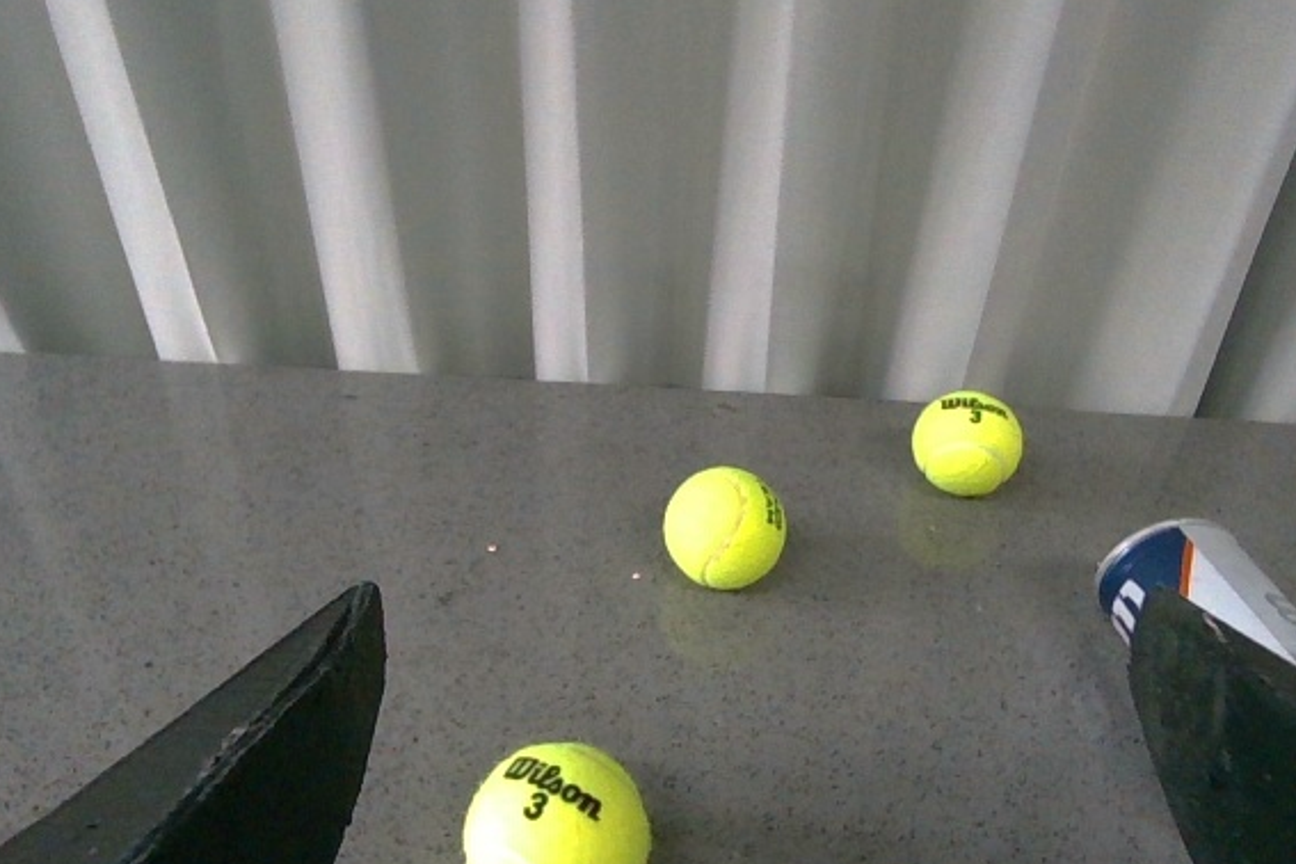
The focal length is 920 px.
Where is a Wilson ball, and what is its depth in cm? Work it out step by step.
Position in the image: (556, 842)
Edges: (462, 842), (652, 842)
Size in pixels = 652 - 462 = 190 px
Real size ≈ 6.9 cm
Distance = focal length * real size / size in pixels = 920 * 6.9 / 190 = 33.4 cm
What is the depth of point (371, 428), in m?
0.645
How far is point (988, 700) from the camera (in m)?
0.453
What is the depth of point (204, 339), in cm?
70.0
